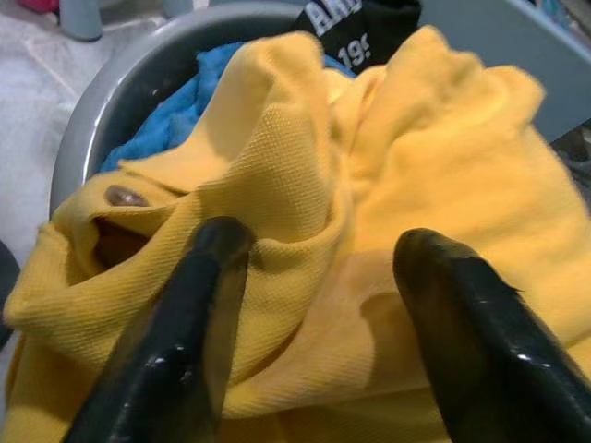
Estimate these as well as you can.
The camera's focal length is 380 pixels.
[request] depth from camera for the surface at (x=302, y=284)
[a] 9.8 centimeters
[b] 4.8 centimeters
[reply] [a]
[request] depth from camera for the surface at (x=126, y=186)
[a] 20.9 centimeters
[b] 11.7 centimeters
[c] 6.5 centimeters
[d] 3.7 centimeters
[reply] [b]
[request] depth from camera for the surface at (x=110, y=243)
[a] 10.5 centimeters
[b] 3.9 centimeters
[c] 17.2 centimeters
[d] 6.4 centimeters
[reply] [a]
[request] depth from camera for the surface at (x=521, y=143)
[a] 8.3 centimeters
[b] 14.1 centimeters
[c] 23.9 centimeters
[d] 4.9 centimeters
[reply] [b]
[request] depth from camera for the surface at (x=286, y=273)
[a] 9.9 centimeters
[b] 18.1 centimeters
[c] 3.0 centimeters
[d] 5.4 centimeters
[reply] [a]
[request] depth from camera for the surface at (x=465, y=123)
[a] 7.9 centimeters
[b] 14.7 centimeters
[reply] [b]
